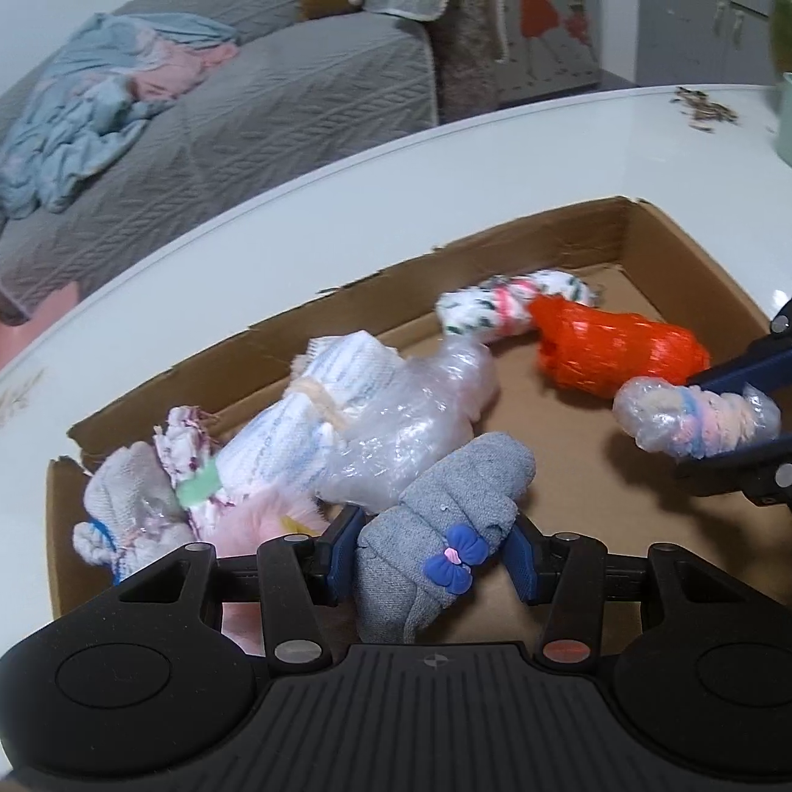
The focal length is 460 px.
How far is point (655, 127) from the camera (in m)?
0.330
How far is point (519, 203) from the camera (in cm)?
28.0
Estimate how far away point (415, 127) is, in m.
0.785
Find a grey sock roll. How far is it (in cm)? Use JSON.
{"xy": [454, 518], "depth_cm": 12.7}
